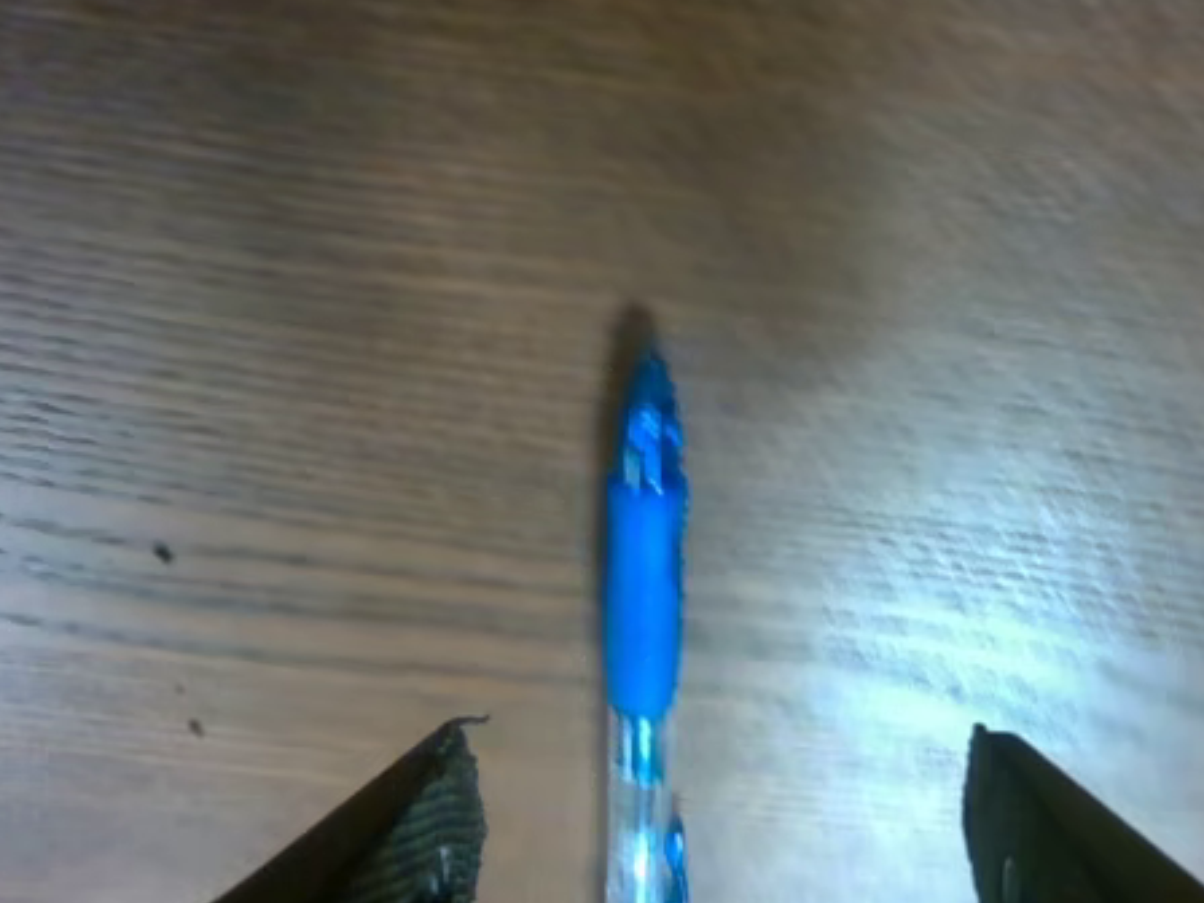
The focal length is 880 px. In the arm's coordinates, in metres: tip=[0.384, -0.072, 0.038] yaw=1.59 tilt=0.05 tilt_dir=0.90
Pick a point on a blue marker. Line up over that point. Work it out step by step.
Blue marker: at (649, 485)
Spot straight below the gripper: (717, 546)
Error right in the image ≈ -0.010 m
Error up in the image ≈ 0.016 m
Image right, in the arm's axes = (cos(yaw), sin(yaw)) = (cos(1.59), sin(1.59)) = (-0.019, 1.000)
Image up, in the arm's axes = (-sin(yaw), cos(yaw)) = (-1.000, -0.019)
Move = error right × image right + error up × image up = -0.010 × (-0.019, 1.000) + 0.016 × (-1.000, -0.019) = (-0.016, -0.010) m
New position = tip + move = (0.384, -0.072) + (-0.016, -0.010) = (0.368, -0.082) m
Distance to move = √((-0.016)² + (-0.010)²) = 0.019 m
Lined up already (within 0.02 m)? 0.019 < 0.02, so yes
